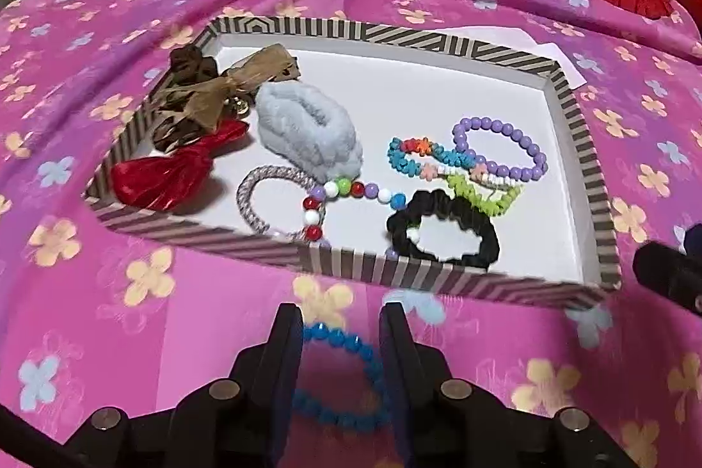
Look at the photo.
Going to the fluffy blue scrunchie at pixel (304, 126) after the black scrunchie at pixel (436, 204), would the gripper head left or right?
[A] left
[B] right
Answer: [A]
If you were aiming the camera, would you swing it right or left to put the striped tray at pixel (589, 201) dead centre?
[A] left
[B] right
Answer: [B]
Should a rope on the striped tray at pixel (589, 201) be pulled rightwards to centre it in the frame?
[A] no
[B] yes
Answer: [A]
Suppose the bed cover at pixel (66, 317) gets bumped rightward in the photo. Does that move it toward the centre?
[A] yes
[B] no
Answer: [A]
